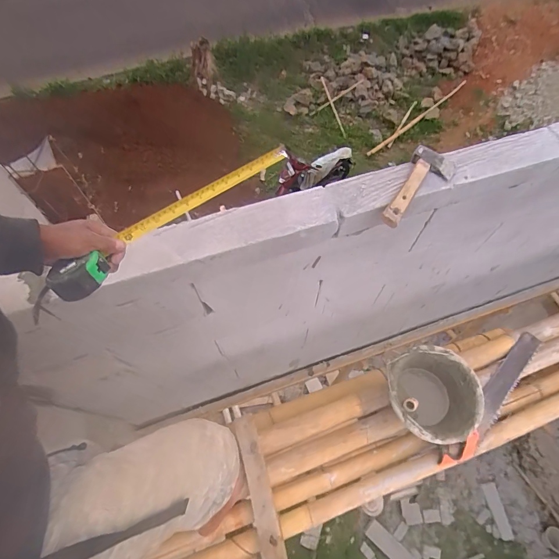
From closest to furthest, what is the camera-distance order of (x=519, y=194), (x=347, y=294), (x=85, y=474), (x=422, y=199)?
(x=85, y=474)
(x=422, y=199)
(x=519, y=194)
(x=347, y=294)

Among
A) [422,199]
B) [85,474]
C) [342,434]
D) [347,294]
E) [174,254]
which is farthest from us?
[347,294]

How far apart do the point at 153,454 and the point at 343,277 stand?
677 mm

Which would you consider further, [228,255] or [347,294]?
[347,294]

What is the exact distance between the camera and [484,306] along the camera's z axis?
77.78 inches

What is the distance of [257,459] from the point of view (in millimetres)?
984

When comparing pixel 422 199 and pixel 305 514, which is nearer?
pixel 422 199

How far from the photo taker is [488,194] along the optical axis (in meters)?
0.873

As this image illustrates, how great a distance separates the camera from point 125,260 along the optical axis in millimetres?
679

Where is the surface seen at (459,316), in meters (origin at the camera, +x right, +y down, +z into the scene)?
(0.997, 0.208, 1.957)

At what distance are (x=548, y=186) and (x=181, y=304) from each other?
3.339 ft

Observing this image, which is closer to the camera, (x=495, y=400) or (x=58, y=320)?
(x=58, y=320)

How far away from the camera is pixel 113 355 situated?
37.59 inches

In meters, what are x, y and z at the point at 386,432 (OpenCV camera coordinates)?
(0.325, 0.463, 1.072)

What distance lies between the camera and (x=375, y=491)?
0.988 meters

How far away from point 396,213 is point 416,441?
2.390 feet

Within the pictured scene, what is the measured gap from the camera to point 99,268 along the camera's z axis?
1.617 feet

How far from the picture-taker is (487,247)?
122.9cm

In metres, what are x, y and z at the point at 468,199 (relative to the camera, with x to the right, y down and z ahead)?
(0.458, -0.195, 0.857)

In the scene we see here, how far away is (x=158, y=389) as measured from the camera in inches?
48.38

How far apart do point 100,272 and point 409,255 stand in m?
0.852

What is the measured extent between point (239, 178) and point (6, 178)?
150.4cm

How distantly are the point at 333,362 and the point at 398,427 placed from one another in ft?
2.585
